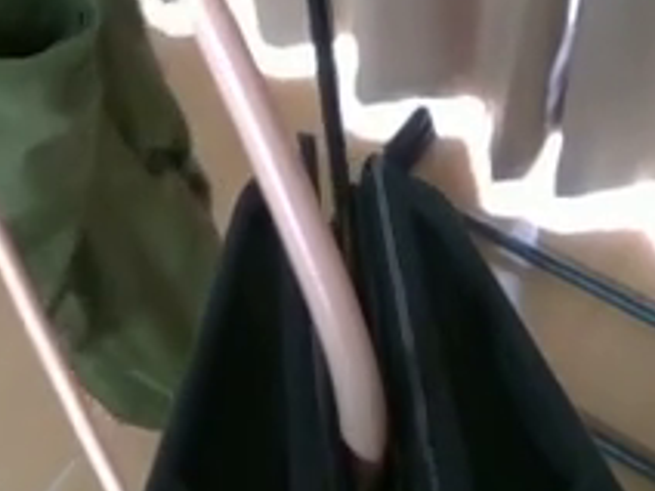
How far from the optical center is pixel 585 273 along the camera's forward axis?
1211 millimetres

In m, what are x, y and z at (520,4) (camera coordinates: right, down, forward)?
(0.185, -0.232, 0.982)

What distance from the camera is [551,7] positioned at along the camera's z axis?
3.149ft

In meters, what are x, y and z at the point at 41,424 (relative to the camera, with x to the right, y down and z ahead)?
(-0.344, 0.216, 1.202)

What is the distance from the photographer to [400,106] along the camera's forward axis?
1305 millimetres

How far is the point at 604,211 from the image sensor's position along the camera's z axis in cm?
121.8

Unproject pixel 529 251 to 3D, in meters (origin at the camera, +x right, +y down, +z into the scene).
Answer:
(0.242, 0.007, 1.230)

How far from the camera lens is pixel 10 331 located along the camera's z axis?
1.263 m

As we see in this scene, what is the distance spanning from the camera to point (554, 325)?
3.920 ft

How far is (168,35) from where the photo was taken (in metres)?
1.493

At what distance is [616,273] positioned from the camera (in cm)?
121.2

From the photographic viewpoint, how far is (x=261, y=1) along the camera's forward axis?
130.0 cm
